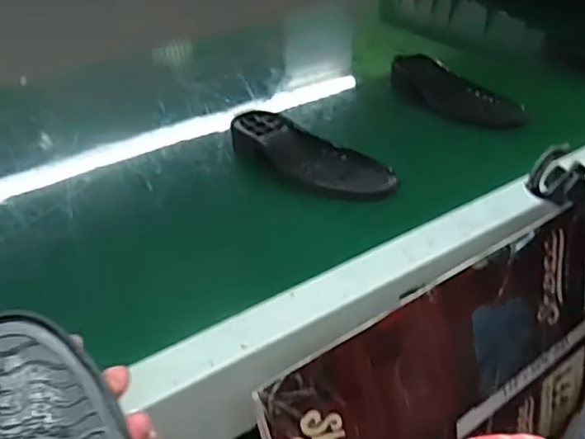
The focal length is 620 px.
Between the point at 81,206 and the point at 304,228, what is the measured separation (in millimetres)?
227

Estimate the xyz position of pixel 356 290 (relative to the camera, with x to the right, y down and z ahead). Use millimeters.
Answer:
(50, 56, 485)

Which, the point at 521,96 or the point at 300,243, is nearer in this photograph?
the point at 300,243

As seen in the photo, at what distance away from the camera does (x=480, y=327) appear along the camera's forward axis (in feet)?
1.77

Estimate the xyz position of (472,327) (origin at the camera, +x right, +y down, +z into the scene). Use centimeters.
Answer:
(15.4, 9.2, 53.1)

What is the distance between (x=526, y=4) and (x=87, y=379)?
1.16m

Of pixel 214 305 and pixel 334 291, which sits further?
pixel 214 305

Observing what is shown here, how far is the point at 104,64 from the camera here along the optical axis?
92.9cm

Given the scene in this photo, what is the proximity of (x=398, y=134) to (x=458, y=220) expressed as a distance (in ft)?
0.76

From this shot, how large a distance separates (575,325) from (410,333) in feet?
0.82

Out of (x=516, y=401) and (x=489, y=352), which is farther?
(x=516, y=401)

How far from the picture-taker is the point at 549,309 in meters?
0.59

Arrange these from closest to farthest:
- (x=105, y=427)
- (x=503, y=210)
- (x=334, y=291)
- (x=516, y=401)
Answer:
(x=105, y=427), (x=334, y=291), (x=503, y=210), (x=516, y=401)

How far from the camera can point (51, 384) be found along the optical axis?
310mm

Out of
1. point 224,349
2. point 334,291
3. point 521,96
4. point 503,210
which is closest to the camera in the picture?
point 224,349

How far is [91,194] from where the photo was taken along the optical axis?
64.3 cm

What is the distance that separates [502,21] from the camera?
4.118 feet

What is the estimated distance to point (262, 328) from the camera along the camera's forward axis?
0.45 meters

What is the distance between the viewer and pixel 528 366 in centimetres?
60.6

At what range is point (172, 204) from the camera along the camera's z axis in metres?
0.62

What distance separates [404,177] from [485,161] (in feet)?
0.29

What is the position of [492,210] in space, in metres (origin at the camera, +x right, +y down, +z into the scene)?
(0.180, -0.008, 0.557)

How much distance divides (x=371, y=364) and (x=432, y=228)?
147 mm
